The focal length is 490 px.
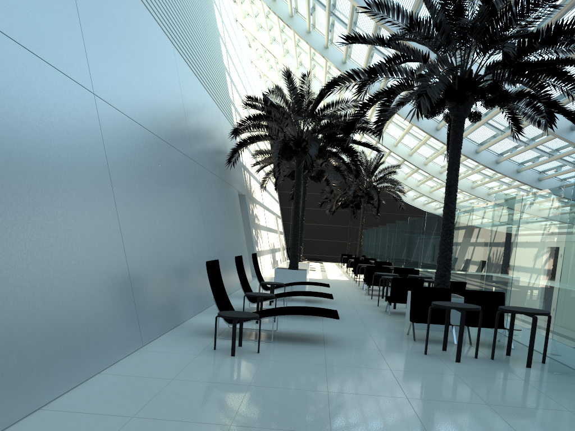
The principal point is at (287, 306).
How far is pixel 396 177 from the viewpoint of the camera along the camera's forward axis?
32.6 m

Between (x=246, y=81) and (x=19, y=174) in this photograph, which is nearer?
(x=19, y=174)

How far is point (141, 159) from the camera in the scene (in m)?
7.59

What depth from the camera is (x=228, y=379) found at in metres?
5.31

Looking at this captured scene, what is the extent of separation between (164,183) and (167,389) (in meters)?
4.92

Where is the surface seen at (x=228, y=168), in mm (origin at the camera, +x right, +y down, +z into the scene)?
(-1932, -4544, 16120)

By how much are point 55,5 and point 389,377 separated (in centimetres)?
570

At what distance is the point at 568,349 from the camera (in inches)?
256

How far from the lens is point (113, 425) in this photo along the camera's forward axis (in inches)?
152

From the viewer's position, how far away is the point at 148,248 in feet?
24.0

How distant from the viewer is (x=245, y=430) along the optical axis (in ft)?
12.9

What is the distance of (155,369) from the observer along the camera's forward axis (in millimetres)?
5516

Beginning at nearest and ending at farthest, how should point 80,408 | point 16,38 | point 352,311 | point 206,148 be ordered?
point 80,408, point 16,38, point 352,311, point 206,148

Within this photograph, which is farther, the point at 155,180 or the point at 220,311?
the point at 155,180

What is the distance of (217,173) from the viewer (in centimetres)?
1396

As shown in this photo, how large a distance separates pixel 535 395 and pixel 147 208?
19.4ft

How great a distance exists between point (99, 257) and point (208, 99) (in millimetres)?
10242

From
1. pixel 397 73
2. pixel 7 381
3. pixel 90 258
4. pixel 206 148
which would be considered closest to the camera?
pixel 7 381

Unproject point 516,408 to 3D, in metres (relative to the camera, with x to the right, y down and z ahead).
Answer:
(2.32, 1.03, 4.95)

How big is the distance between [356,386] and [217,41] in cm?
1661

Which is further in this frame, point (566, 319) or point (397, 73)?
point (397, 73)

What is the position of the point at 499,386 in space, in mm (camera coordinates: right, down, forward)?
(2487, 937, 5743)

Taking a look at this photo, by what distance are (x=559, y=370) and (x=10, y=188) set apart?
6719mm
